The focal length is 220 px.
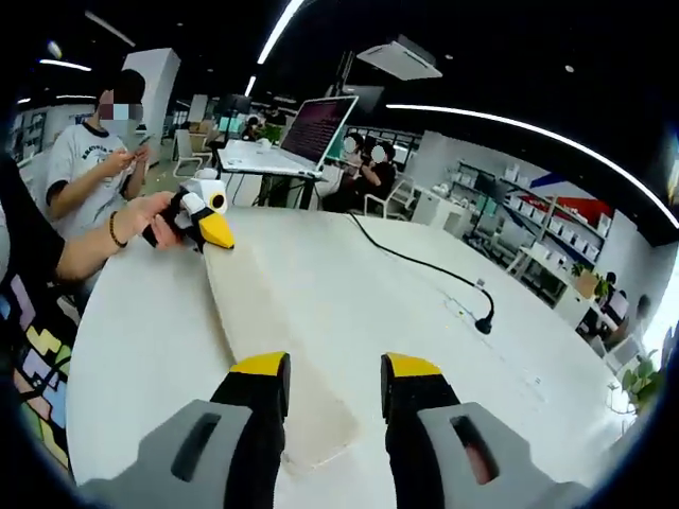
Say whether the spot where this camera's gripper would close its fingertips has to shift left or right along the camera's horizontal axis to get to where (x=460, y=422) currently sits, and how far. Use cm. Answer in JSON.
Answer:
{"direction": "right", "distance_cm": 2.8}

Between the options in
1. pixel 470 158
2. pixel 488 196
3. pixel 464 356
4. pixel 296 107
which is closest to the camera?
pixel 464 356

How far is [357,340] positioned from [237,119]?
4.254 metres

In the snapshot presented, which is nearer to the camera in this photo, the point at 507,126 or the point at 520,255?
the point at 520,255

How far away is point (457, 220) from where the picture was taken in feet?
11.087

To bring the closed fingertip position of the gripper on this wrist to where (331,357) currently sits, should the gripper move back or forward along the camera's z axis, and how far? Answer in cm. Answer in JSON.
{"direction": "forward", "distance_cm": 9.4}

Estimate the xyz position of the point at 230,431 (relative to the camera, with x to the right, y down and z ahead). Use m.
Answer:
(-0.031, 0.052, 0.045)

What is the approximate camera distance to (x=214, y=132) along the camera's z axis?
3472mm

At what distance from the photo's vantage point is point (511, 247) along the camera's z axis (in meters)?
3.094

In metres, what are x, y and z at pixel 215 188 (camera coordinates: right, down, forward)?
(-0.185, -0.100, 0.299)

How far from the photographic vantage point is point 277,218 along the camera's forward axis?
522 millimetres

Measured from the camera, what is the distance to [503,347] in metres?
0.299

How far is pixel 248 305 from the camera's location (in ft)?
0.613

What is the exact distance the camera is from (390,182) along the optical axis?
224.8 centimetres

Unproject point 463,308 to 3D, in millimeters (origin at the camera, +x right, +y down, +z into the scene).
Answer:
(254, 110, 391)

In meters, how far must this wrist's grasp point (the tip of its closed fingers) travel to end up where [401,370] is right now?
0.046

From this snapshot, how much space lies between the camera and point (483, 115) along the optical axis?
2.685 metres

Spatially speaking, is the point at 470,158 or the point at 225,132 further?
the point at 470,158

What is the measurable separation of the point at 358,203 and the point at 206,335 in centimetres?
206.1

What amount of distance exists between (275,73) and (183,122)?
2569 millimetres

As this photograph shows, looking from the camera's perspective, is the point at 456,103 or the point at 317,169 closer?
the point at 317,169

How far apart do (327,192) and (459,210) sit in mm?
2439

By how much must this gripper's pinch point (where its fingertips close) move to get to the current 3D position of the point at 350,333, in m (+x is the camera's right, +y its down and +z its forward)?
(0.006, 0.043, 0.136)

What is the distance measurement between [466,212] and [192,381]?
411.4 centimetres

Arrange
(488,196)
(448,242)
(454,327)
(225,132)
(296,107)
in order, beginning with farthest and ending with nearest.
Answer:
(296,107) → (225,132) → (488,196) → (448,242) → (454,327)

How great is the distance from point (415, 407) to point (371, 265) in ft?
1.276

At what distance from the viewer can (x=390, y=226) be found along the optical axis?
0.756m
